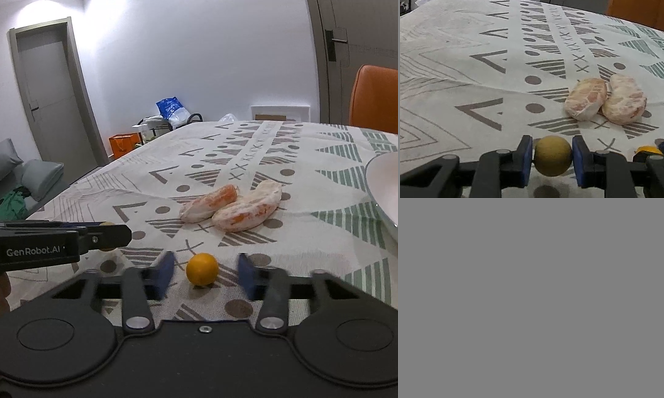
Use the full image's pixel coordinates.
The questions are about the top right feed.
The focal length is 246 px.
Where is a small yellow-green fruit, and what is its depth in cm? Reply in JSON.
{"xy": [552, 155], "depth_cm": 12.6}
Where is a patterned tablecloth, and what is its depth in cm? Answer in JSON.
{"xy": [430, 73], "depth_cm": 23.5}
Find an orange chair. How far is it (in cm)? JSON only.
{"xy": [658, 2], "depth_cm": 82.9}
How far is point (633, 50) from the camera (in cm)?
41.2
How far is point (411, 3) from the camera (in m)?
1.59
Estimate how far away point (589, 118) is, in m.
0.23
